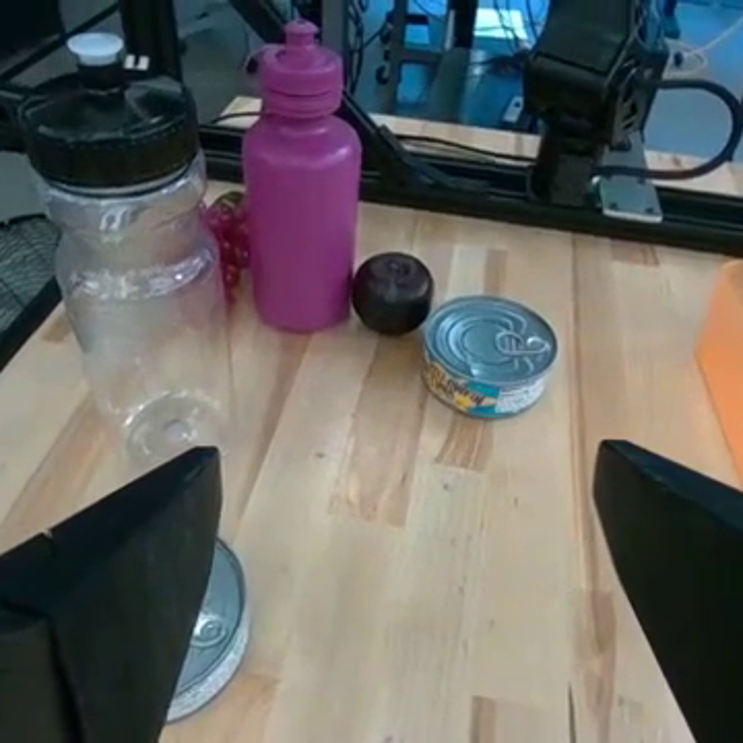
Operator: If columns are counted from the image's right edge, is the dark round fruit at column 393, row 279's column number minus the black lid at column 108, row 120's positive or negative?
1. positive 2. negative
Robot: 2
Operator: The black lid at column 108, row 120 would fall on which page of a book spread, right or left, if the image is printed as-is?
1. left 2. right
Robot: 1
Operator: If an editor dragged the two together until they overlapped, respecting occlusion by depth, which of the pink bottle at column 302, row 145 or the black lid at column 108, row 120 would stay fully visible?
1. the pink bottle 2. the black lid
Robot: 2
